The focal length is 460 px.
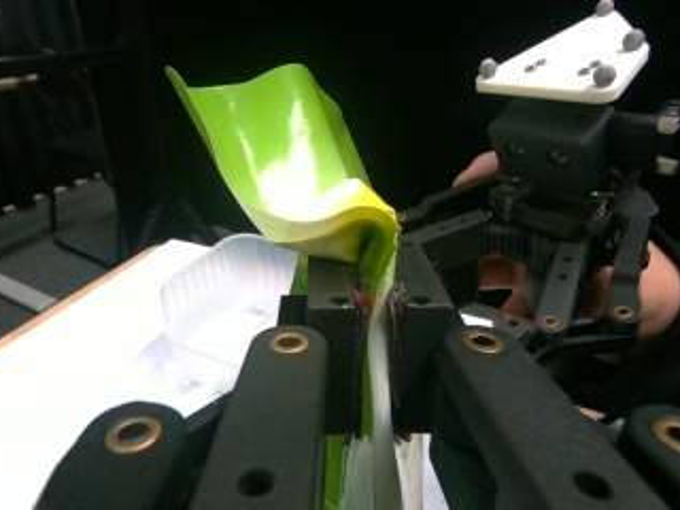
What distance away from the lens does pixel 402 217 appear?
22.3cm

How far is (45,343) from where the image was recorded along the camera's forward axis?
461 millimetres

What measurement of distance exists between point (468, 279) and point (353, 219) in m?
0.150

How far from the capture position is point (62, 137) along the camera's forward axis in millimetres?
1716

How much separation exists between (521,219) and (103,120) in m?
1.457

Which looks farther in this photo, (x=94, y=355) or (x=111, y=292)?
(x=111, y=292)

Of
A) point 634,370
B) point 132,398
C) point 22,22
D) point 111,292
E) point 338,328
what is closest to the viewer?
point 338,328

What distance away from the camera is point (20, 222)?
80.86 inches

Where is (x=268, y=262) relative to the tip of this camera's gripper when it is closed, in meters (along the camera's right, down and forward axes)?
(-0.081, 0.000, 0.380)

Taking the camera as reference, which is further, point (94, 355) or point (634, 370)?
point (94, 355)

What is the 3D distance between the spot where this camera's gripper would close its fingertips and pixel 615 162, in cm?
14.1

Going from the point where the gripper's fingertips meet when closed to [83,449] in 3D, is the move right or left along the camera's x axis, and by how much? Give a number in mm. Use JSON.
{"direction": "left", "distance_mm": 33}

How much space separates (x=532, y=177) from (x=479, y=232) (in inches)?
1.30

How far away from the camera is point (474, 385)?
0.063 m

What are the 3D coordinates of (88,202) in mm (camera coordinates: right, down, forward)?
(-1268, -262, 2252)

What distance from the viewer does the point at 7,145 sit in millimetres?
2030

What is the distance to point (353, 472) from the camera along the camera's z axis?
8.4 centimetres

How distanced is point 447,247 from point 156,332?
0.380 m

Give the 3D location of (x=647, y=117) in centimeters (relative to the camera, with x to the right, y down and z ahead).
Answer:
(11.8, -5.3, 18.3)

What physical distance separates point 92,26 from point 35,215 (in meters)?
1.292

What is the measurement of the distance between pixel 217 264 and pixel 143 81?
97.0 cm

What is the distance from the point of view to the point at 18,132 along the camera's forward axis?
6.744ft

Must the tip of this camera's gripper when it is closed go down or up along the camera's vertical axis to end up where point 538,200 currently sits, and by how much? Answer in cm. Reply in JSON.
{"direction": "up", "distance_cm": 3.1}

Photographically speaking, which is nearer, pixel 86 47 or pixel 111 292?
pixel 111 292

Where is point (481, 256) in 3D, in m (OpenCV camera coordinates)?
(0.065, 0.000, 0.218)

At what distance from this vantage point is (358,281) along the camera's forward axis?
0.089 metres

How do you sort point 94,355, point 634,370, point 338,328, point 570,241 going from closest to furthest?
point 338,328 < point 570,241 < point 634,370 < point 94,355
